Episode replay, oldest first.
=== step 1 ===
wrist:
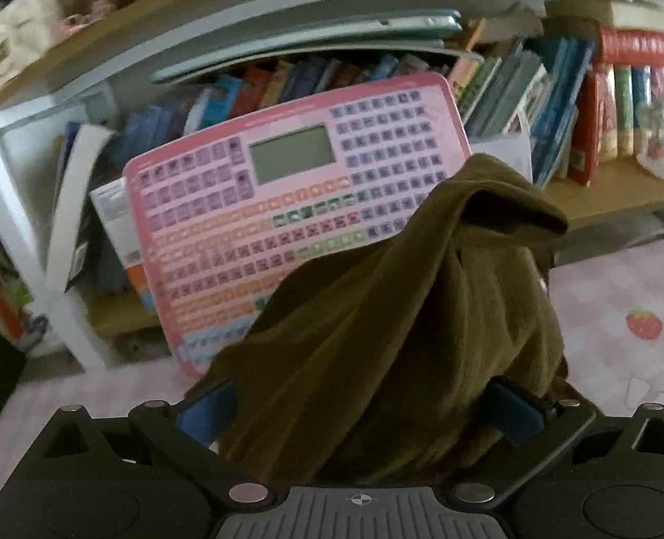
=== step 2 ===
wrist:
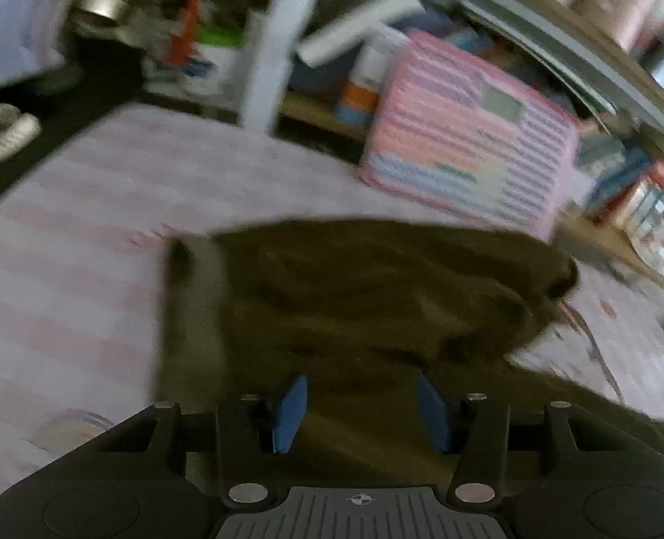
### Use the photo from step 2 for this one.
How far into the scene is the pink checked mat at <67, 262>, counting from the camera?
About 245 mm from the camera.

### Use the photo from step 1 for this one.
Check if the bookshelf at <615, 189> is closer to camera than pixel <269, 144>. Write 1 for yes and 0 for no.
0

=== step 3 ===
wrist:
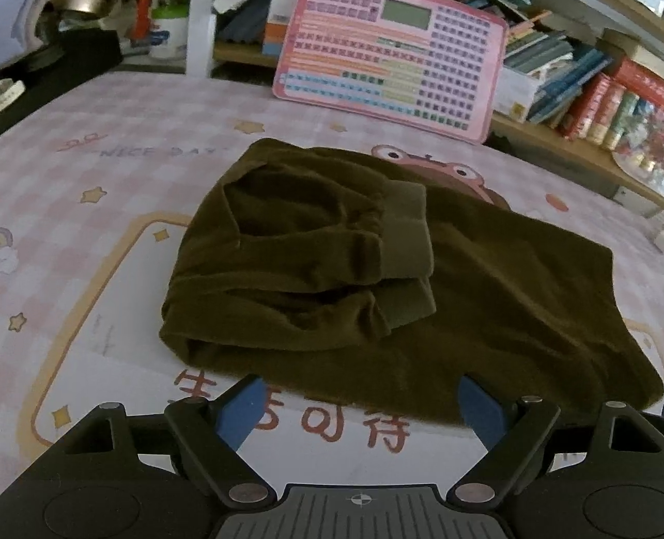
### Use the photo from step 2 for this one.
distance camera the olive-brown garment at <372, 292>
Approximately 282 mm.

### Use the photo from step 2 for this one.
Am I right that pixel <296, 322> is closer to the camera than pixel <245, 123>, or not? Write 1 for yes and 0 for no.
1

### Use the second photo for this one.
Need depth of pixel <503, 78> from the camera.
I'd estimate 455 mm.

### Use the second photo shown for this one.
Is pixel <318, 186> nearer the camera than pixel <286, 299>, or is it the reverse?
Pixel <286, 299> is nearer.

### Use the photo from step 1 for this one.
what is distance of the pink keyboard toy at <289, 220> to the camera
It's roughly 330 mm from the lens.

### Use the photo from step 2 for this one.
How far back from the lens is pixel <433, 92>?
About 450 mm.

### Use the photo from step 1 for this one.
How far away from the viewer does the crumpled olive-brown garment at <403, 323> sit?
I'd say 102 mm.

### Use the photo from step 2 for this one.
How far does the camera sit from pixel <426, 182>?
482 mm, roughly.

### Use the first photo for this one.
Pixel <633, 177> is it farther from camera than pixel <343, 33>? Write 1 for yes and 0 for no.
1

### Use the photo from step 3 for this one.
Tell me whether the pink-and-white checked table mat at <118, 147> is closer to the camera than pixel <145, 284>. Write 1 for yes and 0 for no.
0

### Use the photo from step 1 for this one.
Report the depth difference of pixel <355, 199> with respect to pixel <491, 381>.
214 mm farther.

